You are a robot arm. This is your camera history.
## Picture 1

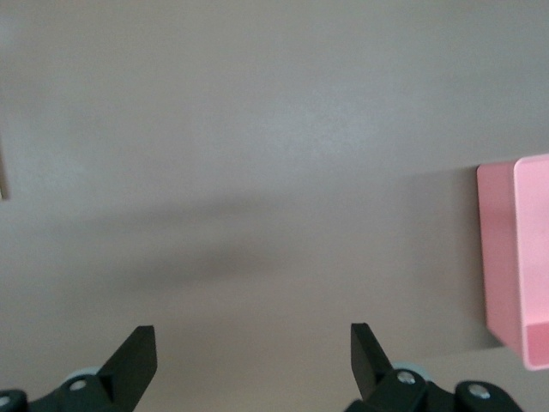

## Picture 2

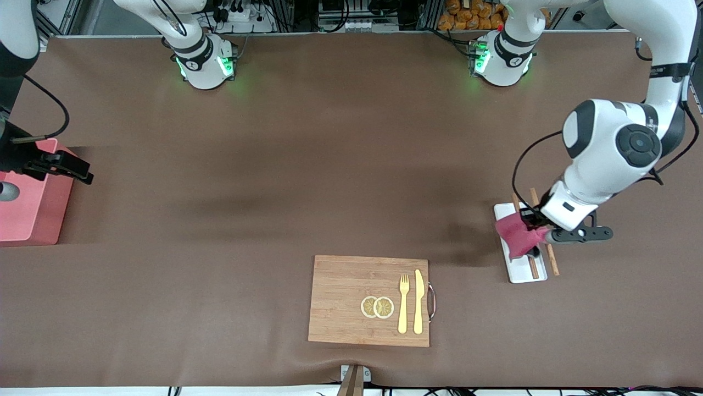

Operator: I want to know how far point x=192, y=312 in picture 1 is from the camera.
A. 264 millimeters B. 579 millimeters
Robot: B
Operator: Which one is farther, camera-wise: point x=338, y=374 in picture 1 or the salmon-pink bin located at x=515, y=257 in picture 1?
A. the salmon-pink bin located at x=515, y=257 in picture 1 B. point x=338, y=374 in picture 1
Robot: B
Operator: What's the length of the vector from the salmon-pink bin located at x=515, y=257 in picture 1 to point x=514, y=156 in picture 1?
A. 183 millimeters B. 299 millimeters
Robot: A
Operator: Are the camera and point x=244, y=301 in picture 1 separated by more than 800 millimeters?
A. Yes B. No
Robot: B
